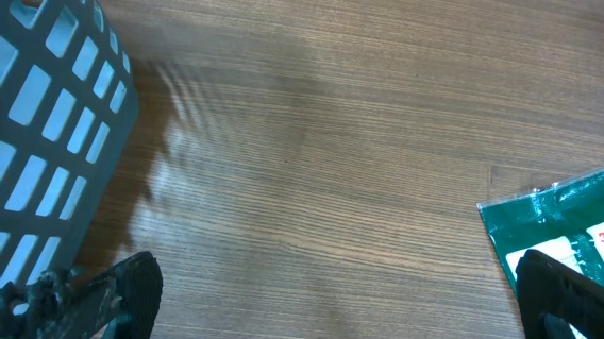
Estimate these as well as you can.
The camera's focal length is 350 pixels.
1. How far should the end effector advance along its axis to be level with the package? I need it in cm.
15.6 cm
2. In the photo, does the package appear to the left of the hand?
no
